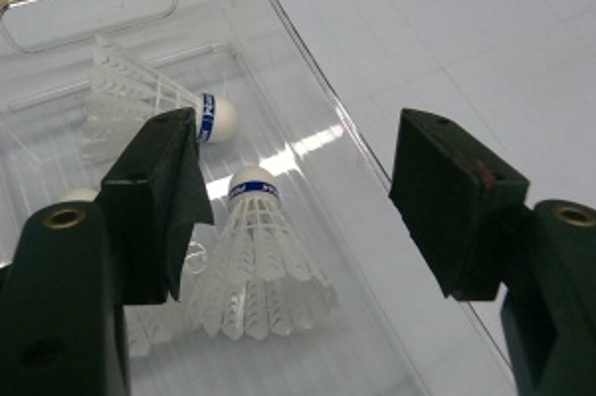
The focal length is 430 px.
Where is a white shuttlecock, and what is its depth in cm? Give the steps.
Pixel: (133, 94)
Endpoints: (86, 98), (234, 110)
Size in the image = sqrt((234 - 86)**2 + (110 - 98)**2) = 148 px
Actual size ~ 7.5 cm
Depth = focal length * actual size / size in the image = 430 * 7.5 / 148 = 21.8 cm
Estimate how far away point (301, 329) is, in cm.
21.2
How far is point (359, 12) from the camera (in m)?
0.309
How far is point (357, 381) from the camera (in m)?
0.206
